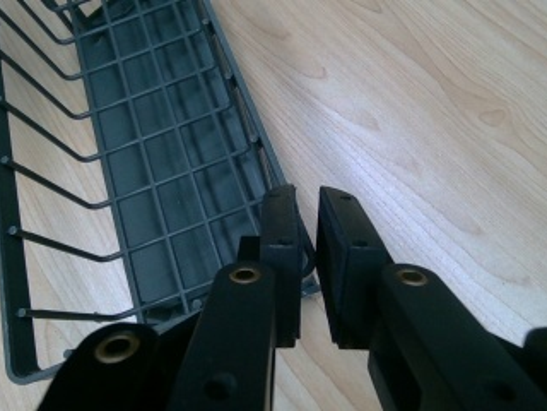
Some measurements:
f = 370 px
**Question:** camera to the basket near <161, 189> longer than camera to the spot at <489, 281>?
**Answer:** yes

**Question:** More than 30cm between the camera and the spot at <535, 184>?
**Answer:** no

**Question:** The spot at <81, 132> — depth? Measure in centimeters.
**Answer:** Around 24.9cm.

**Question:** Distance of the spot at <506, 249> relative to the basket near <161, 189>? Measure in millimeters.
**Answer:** Around 199mm, point to point.

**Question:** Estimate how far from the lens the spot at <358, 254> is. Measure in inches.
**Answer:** Looks like 3.0in.

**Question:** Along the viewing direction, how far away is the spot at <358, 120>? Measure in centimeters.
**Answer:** It's about 23.0cm away.

